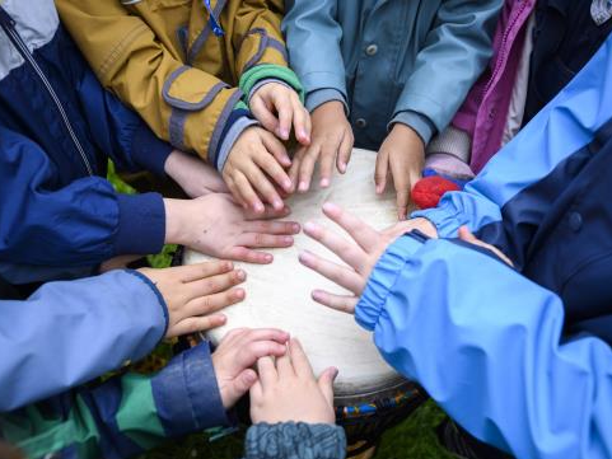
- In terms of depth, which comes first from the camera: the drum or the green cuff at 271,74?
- The drum is nearer the lens.
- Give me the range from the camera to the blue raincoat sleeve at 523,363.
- 50 cm from the camera.
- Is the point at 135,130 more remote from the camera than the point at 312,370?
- Yep
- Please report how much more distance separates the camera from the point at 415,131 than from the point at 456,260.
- About 26 cm further away.
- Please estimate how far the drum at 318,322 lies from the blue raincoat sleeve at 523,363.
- It comes to 21 cm.
